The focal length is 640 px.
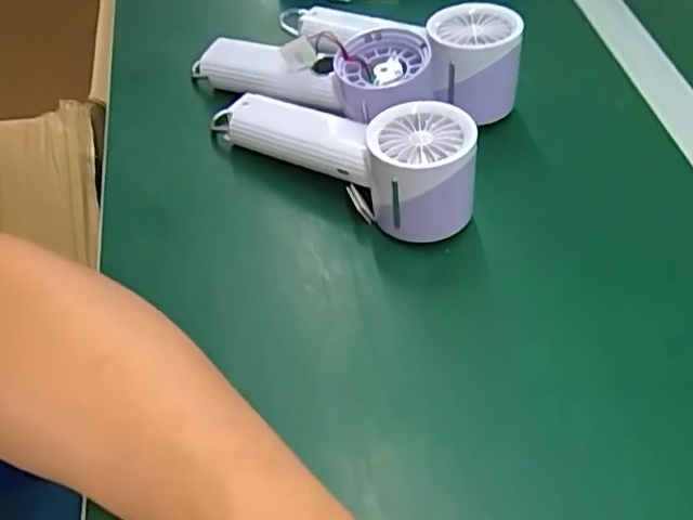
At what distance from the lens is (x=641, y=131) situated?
1.525ft

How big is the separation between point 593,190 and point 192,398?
1.039 ft

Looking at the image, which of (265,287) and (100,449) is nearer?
(100,449)

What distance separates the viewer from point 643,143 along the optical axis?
460 millimetres

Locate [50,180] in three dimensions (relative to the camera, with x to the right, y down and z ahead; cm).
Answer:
(-22.3, -6.0, 47.9)

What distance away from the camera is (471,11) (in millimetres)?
434

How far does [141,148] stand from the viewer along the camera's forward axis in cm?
45.5

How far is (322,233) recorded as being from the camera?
40.7cm

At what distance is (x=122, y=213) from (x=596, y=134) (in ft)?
1.116

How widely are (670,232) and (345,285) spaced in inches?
8.93

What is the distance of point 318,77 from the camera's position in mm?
432

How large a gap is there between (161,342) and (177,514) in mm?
76

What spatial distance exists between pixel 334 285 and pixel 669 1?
0.512m

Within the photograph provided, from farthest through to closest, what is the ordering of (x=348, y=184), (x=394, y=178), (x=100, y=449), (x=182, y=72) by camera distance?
(x=182, y=72), (x=348, y=184), (x=394, y=178), (x=100, y=449)

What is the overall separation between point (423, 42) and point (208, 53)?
0.162m

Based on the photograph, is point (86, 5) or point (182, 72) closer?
point (182, 72)

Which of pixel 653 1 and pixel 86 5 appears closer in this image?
pixel 653 1

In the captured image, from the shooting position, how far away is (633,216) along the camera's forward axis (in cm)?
43.6

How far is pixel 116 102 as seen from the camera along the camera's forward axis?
0.466 metres

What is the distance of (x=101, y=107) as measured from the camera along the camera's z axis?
0.508 metres

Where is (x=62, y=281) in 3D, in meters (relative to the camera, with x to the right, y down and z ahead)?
(-0.134, 0.010, 0.300)

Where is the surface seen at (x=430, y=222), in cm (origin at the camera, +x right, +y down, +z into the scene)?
(5.0, -2.2, 37.5)

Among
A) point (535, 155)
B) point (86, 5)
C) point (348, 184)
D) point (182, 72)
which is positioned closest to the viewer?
point (348, 184)
